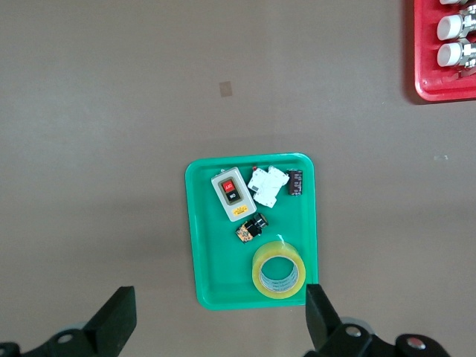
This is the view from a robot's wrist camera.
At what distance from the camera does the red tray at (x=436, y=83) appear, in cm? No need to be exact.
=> The camera is 58 centimeters from the red tray at (x=436, y=83).
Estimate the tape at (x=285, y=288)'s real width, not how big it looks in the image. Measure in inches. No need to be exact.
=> My estimate is 4 inches.
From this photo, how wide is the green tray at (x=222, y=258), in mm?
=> Somewhere near 264 millimeters.
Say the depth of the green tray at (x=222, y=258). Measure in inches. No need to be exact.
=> Looks like 25 inches.
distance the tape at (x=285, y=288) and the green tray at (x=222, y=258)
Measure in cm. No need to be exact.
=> It's about 15 centimeters.
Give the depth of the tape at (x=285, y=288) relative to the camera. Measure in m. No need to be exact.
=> 0.61 meters from the camera.
